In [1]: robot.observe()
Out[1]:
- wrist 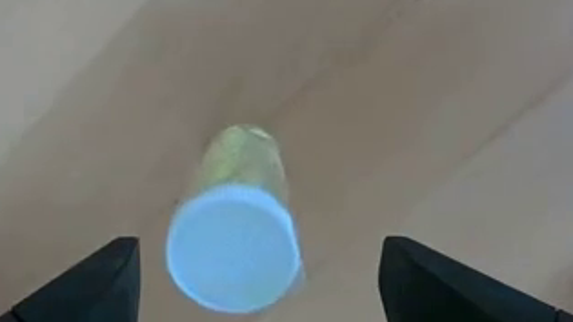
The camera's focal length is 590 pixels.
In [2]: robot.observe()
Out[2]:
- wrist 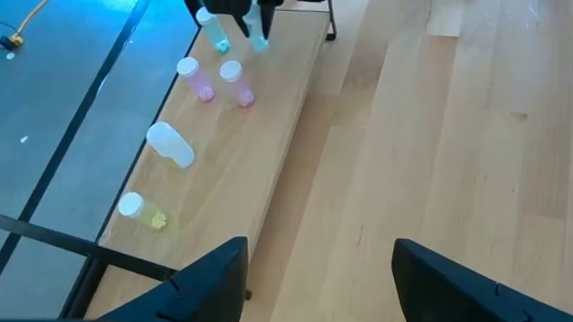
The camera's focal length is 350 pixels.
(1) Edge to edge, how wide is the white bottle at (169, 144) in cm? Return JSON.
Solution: {"value_cm": 3.3}
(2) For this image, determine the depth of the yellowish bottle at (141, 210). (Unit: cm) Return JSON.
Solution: {"value_cm": 37.6}
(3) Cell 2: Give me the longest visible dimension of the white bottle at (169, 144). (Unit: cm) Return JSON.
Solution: {"value_cm": 6.7}
